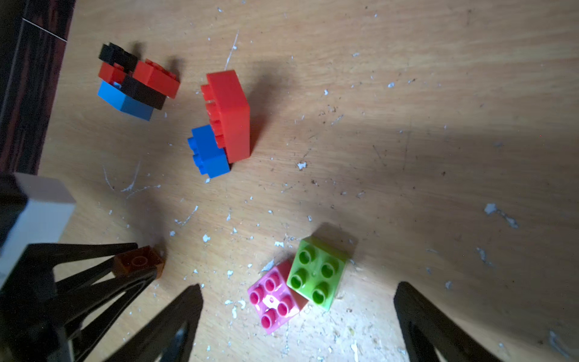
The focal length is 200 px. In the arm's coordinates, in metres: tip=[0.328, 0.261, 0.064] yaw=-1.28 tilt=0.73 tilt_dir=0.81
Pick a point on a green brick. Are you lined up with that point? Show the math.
Green brick: at (318, 265)
Spot straight below the gripper: (317, 274)
Error right in the image ≈ 0.001 m
Error up in the image ≈ 0.004 m
Image right, in the arm's axes = (cos(yaw), sin(yaw)) = (cos(-1.28), sin(-1.28)) = (0.287, -0.958)
Image up, in the arm's axes = (-sin(yaw), cos(yaw)) = (0.958, 0.287)
Move = error right × image right + error up × image up = 0.001 × (0.287, -0.958) + 0.004 × (0.958, 0.287) = (0.004, 0.000) m
New position = tip + move = (0.328, 0.261) + (0.004, 0.000) = (0.332, 0.261) m
Distance to move = √(0.004² + 0.000²) = 0.004 m
Lined up (within 0.02 m)? 0.004 < 0.02, so yes
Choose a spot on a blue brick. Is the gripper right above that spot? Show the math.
Blue brick: at (210, 159)
Spot straight below the gripper: (317, 274)
Error right in the image ≈ -0.084 m
Error up in the image ≈ 0.075 m
Image right, in the arm's axes = (cos(yaw), sin(yaw)) = (cos(-1.28), sin(-1.28)) = (0.287, -0.958)
Image up, in the arm's axes = (-sin(yaw), cos(yaw)) = (0.958, 0.287)
Move = error right × image right + error up × image up = -0.084 × (0.287, -0.958) + 0.075 × (0.958, 0.287) = (0.048, 0.102) m
New position = tip + move = (0.328, 0.261) + (0.048, 0.102) = (0.376, 0.363) m
Distance to move = √(0.048² + 0.102²) = 0.113 m
Lined up (within 0.02 m)? 0.113 ≥ 0.02, so no
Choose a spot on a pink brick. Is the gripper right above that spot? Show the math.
Pink brick: at (278, 303)
Spot straight below the gripper: (317, 274)
Error right in the image ≈ -0.026 m
Error up in the image ≈ -0.019 m
Image right, in the arm's axes = (cos(yaw), sin(yaw)) = (cos(-1.28), sin(-1.28)) = (0.287, -0.958)
Image up, in the arm's axes = (-sin(yaw), cos(yaw)) = (0.958, 0.287)
Move = error right × image right + error up × image up = -0.026 × (0.287, -0.958) + (-0.019) × (0.958, 0.287) = (-0.026, 0.019) m
New position = tip + move = (0.328, 0.261) + (-0.026, 0.019) = (0.302, 0.280) m
Distance to move = √((-0.026)² + 0.019²) = 0.032 m
Lined up (within 0.02 m)? 0.032 ≥ 0.02, so no
